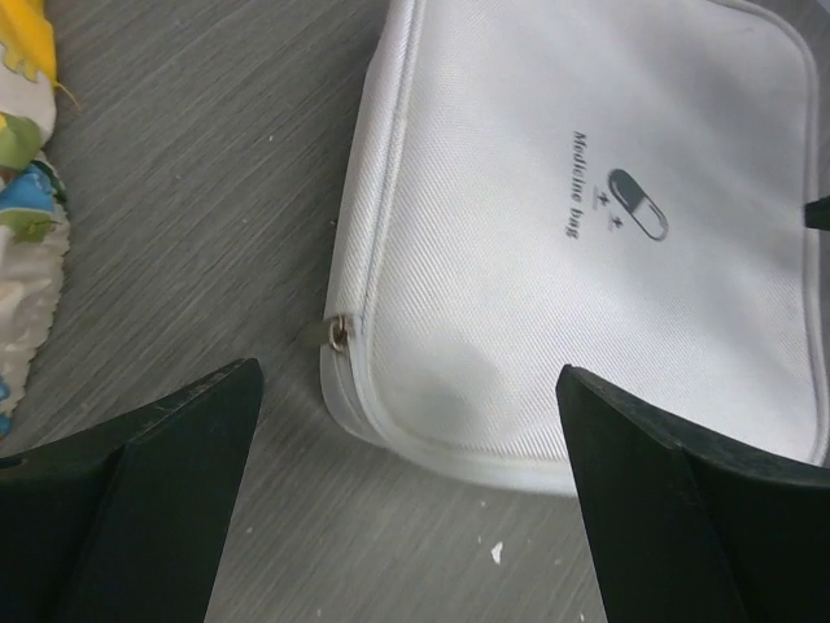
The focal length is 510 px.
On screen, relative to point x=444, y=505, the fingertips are higher.
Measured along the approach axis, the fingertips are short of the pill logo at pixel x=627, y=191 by 4 inches.
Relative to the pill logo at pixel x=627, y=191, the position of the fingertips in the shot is lower.
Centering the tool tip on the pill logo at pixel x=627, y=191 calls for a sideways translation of 4 inches right.
